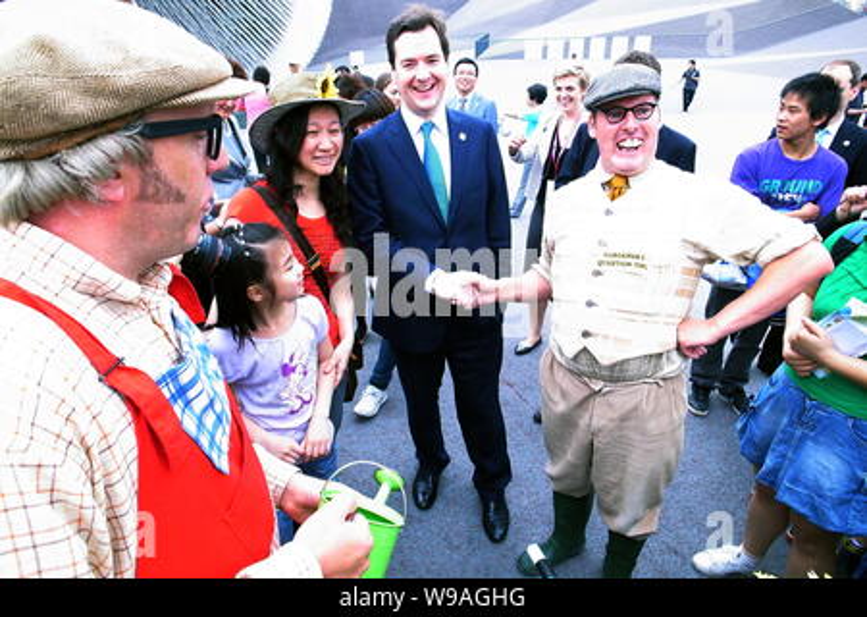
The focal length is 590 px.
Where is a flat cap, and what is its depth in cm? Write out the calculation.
Location: (623, 85)
Endpoints: (584, 97), (657, 74)
Apparent size = √((657 − 584)² + (97 − 74)²) = 77 px
Physical size ≈ 21.7 cm
Distance = focal length × physical size / apparent size = 590 × 21.7 / 77 = 166.3 cm
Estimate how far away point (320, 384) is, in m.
2.135
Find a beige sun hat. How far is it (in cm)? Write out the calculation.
Location: (297, 99)
Endpoints: (251, 126), (336, 89)
Apparent size = √((336 − 251)² + (126 − 89)²) = 93 px
Physical size ≈ 33.4 cm
Distance = focal length × physical size / apparent size = 590 × 33.4 / 93 = 211.9 cm
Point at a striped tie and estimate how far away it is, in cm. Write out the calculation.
Location: (434, 170)
Endpoints: (424, 124), (446, 218)
Apparent size = √((446 − 424)² + (218 − 124)²) = 97 px
Physical size ≈ 35.9 cm
Distance = focal length × physical size / apparent size = 590 × 35.9 / 97 = 218.4 cm
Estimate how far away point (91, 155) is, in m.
0.968
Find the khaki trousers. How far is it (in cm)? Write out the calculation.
Location: (613, 442)
Endpoints: (550, 351), (657, 525)
Apparent size = √((657 − 550)² + (525 − 351)²) = 204 px
Physical size ≈ 66.5 cm
Distance = focal length × physical size / apparent size = 590 × 66.5 / 204 = 192.3 cm
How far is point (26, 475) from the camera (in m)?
0.850
